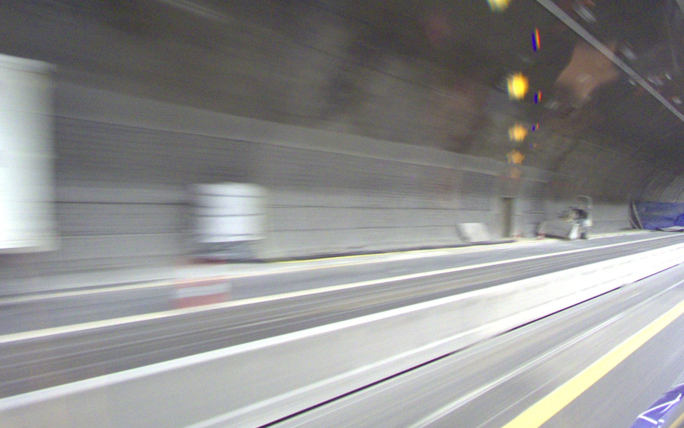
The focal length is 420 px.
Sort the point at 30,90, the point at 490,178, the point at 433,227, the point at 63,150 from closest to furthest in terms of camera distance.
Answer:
the point at 30,90 → the point at 63,150 → the point at 433,227 → the point at 490,178

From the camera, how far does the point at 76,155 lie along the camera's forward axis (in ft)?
27.3

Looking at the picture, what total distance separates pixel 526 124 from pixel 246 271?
50.4 feet

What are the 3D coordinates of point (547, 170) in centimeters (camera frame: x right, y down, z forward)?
(1140, -230, 2387)

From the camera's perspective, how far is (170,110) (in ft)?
30.4

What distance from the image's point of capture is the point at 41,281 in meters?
7.17

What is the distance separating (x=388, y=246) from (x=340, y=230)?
2213mm

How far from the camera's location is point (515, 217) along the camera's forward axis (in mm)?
22181

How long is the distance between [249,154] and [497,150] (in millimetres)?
12594

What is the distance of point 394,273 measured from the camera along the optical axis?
9630 mm

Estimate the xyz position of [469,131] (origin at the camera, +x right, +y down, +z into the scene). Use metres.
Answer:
(5.08, -3.18, 17.00)

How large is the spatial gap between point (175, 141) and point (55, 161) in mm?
2514

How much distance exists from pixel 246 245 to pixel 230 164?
213 cm

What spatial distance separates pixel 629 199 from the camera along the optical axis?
36914 mm

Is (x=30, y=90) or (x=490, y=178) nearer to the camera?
(x=30, y=90)

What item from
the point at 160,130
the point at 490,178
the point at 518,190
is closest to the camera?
the point at 160,130

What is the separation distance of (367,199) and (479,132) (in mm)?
6290

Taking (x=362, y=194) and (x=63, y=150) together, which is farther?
(x=362, y=194)

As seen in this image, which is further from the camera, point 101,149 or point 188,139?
point 188,139

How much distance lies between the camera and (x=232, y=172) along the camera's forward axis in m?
10.8

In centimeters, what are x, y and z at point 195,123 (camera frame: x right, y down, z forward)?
(-351, -210, 976)

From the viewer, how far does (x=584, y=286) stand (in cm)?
719

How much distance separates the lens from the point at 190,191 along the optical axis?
10.1m
